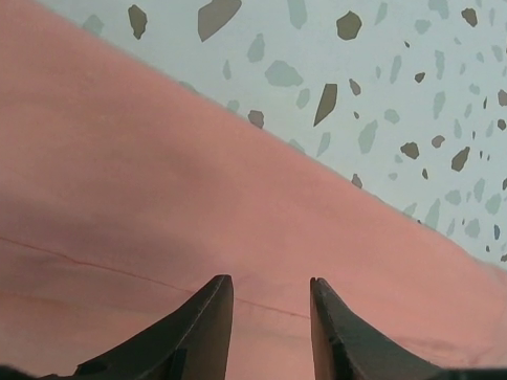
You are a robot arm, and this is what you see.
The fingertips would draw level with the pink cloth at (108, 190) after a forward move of 0.04 m.
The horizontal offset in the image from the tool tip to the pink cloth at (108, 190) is 0.07 m left.
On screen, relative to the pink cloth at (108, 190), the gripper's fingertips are lower.
